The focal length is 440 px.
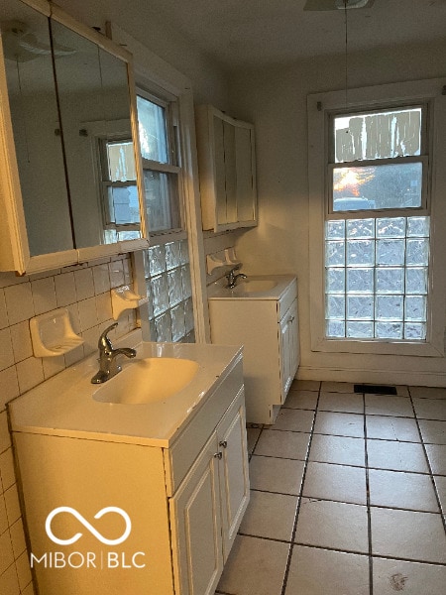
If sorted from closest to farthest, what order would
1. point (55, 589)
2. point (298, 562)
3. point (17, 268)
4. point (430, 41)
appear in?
point (17, 268) → point (55, 589) → point (298, 562) → point (430, 41)

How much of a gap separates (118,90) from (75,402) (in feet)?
3.75

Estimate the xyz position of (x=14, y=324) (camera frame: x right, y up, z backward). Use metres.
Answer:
(-0.63, -0.08, -1.32)

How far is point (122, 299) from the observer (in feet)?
5.97

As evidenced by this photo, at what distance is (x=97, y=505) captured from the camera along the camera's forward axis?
4.03ft

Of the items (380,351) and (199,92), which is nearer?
(199,92)

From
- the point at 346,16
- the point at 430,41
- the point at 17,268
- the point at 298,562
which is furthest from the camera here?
the point at 430,41

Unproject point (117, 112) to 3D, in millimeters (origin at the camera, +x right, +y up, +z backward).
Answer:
(-396, 694, -1633)

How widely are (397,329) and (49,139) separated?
288cm

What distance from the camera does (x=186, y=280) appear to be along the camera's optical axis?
8.66ft

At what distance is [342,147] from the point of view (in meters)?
3.24

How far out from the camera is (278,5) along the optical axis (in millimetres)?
2258

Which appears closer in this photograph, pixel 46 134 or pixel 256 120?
pixel 46 134

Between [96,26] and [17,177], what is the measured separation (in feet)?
3.05

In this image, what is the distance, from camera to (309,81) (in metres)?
3.18

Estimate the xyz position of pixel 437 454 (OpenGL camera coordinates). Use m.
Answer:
(1.20, -0.88, -2.44)

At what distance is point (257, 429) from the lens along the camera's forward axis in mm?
2832

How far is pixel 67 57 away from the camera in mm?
1385

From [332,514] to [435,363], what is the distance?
175 centimetres

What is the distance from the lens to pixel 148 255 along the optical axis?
86.8 inches

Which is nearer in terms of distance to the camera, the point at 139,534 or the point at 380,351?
the point at 139,534

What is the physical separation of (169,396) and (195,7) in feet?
6.42

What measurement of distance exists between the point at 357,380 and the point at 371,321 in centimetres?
49
